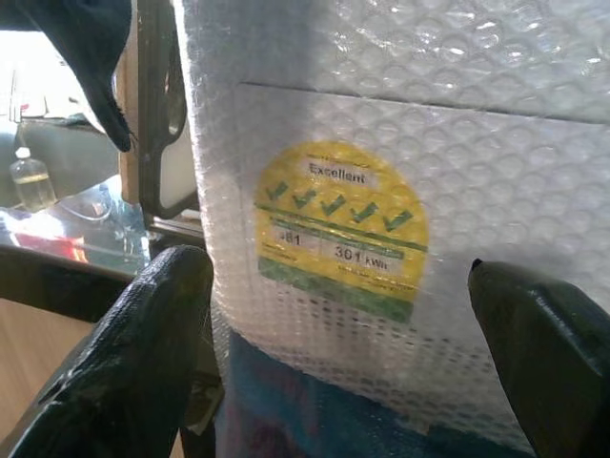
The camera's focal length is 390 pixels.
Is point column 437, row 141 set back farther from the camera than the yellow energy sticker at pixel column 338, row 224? no
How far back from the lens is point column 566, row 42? That's 11.1cm.
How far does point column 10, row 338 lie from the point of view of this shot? Roughly 51.2cm.
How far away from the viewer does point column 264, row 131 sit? Estimated at 15.9cm.
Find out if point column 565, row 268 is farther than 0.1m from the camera yes
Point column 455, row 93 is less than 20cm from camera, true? yes
